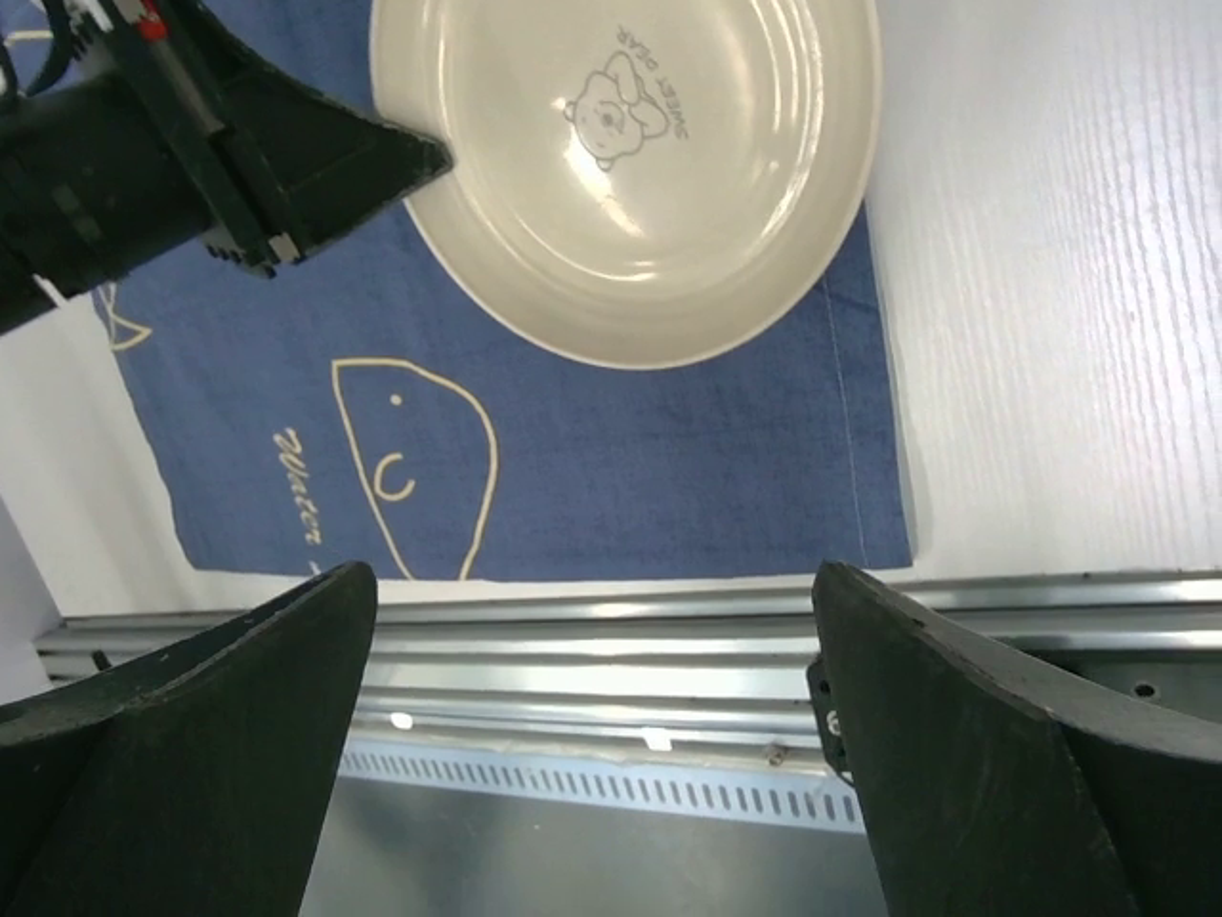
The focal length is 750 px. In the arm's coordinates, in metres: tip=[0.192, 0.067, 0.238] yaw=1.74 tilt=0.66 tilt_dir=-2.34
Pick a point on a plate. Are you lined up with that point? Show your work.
Plate: at (631, 172)
Going straight down, the gripper lands at: (802, 354)
Gap right in the image ≈ -0.067 m
Gap up in the image ≈ 0.076 m
Image right, in the arm's axes = (cos(yaw), sin(yaw)) = (cos(1.74), sin(1.74)) = (-0.168, 0.986)
Image up, in the arm's axes = (-sin(yaw), cos(yaw)) = (-0.986, -0.168)
Move = gap right × image right + gap up × image up = -0.067 × (-0.168, 0.986) + 0.076 × (-0.986, -0.168) = (-0.064, -0.079) m
Target = tip + move = (0.192, 0.067) + (-0.064, -0.079) = (0.128, -0.012) m
Length of the move = √((-0.064)² + (-0.079)²) = 0.102 m
Lined up (within 0.02 m)? 0.102 ≥ 0.02, so no
